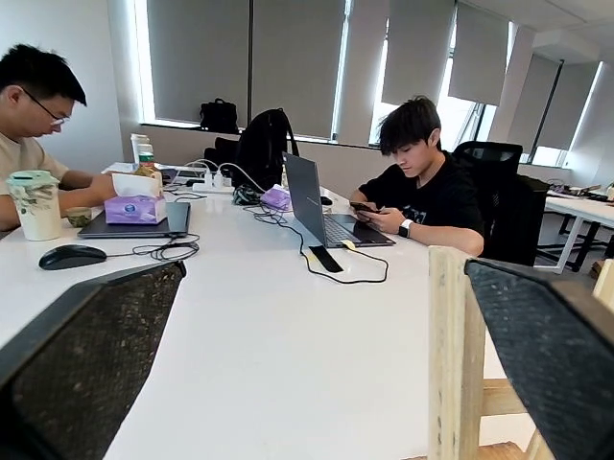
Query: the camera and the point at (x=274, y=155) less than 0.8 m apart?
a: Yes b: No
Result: b
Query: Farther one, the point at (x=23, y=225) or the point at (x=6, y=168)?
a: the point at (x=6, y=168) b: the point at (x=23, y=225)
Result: a
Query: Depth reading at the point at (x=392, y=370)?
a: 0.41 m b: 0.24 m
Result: a
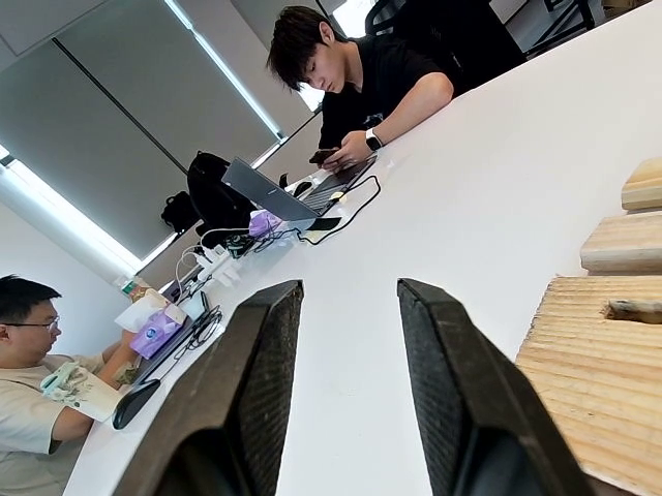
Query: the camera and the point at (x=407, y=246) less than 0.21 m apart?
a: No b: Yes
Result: a
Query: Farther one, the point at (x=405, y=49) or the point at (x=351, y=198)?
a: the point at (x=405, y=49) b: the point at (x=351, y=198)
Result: a
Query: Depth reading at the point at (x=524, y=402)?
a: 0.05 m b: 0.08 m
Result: a
